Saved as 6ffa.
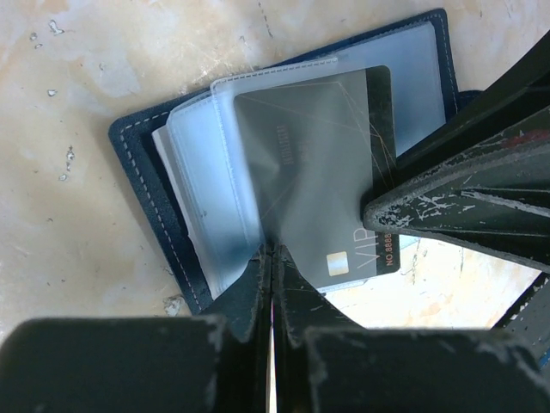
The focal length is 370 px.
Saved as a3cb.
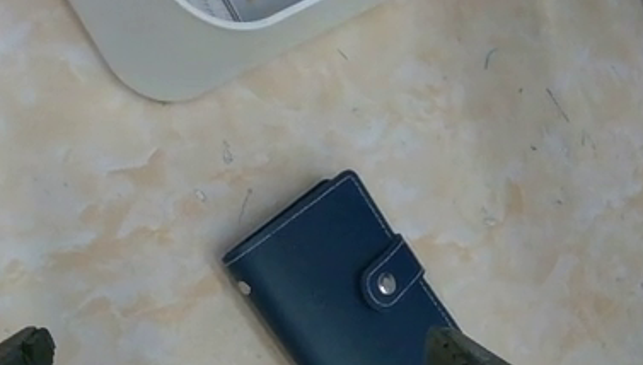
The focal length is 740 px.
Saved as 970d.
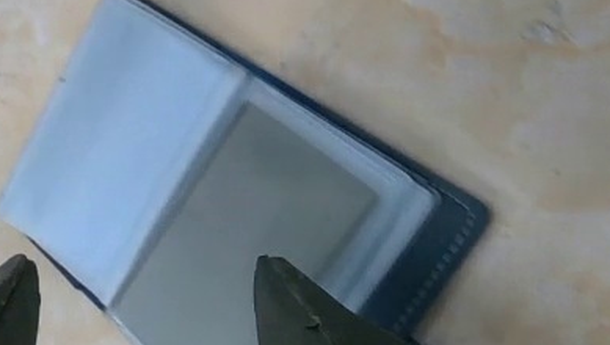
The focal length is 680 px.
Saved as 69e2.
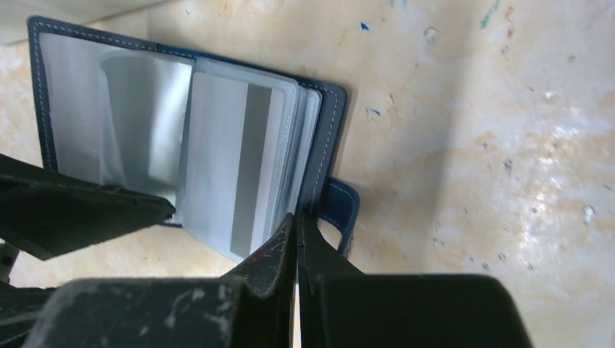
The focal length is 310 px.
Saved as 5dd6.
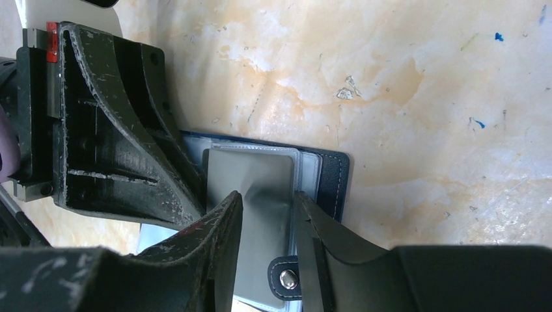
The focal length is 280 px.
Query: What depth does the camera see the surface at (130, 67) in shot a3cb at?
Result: 30.6 cm
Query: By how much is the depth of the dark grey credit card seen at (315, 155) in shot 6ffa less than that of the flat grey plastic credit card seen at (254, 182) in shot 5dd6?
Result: 2.4 cm
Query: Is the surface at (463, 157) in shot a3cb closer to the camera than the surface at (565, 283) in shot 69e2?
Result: no
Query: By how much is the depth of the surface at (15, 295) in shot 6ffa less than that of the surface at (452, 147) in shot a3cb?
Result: 29.4 cm
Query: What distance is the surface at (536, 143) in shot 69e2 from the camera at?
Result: 11.0 cm
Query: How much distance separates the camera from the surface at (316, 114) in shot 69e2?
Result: 13.3 cm
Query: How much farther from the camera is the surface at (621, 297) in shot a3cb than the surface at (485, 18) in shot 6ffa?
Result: 25.8 cm
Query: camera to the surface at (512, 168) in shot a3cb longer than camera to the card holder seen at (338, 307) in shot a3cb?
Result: yes
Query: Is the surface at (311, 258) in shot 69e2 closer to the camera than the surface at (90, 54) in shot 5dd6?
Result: yes
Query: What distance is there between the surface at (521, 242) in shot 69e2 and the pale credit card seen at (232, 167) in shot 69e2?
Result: 12.6 cm
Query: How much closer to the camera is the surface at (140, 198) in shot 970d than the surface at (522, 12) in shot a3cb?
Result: 25.0 cm
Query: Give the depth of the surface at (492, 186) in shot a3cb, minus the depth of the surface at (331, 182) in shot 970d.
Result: 21.8 cm
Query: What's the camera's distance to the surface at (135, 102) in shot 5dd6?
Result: 17.9 cm
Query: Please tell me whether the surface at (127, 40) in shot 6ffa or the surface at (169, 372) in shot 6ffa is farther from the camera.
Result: the surface at (127, 40) in shot 6ffa
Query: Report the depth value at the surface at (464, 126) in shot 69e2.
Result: 11.8 cm
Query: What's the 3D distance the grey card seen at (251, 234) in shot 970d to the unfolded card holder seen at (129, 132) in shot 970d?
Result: 5.8 cm
